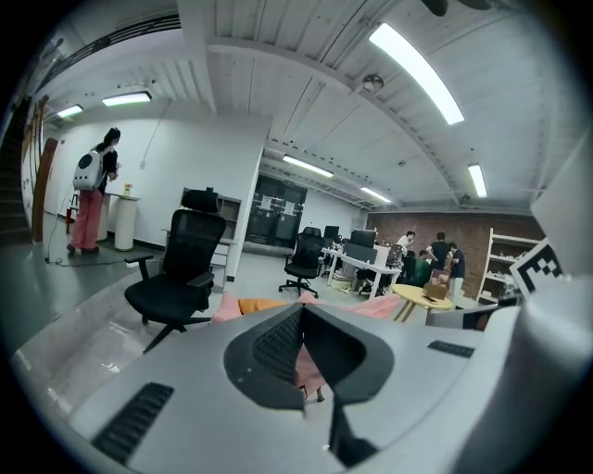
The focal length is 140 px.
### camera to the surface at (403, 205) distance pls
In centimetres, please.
Approximately 422.9 cm.

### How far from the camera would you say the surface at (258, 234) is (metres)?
Maybe 4.438 m.

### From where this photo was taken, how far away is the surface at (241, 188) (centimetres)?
Around 196.3 cm.

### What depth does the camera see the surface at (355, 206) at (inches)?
209.2 in, roughly.

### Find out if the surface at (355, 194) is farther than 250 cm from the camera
yes

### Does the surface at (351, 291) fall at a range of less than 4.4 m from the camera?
yes

